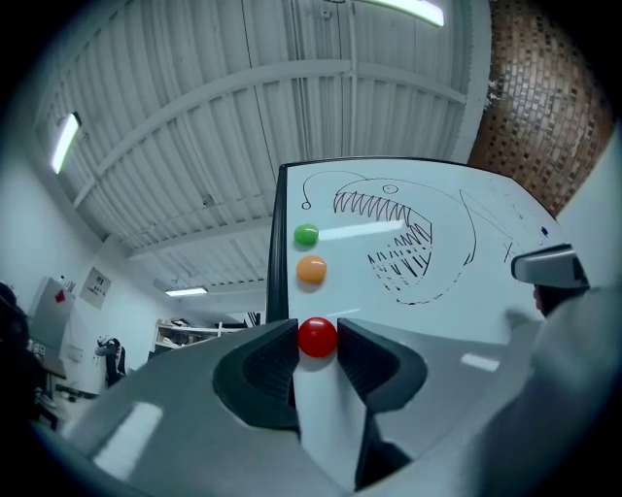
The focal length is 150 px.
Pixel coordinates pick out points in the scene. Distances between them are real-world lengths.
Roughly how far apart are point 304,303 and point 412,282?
0.105 metres

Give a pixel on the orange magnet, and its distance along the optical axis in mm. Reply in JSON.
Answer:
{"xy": [312, 270], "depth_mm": 137}

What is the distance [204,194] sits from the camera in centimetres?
146.3

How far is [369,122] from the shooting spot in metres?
1.136

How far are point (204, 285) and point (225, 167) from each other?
2.897 metres

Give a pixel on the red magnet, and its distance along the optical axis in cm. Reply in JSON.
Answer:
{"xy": [318, 336], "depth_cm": 9.9}

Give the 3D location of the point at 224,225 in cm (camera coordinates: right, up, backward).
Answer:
(-125.9, 29.8, -186.5)

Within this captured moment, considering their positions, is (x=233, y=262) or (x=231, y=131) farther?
(x=233, y=262)

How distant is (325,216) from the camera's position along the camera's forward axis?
0.649 ft

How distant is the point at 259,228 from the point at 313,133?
1245 mm

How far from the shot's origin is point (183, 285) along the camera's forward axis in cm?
275.2

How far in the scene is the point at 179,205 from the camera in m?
1.474

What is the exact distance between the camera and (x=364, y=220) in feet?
0.612

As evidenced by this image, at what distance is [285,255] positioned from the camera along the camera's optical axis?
159 mm

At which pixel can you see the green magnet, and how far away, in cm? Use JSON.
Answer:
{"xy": [305, 235], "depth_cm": 16.8}

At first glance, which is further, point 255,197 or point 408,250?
point 255,197

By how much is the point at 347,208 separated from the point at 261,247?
2.178m

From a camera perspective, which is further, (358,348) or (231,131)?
(231,131)

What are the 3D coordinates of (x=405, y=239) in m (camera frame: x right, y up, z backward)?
(0.111, 0.009, -0.161)

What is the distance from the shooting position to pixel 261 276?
2836 mm
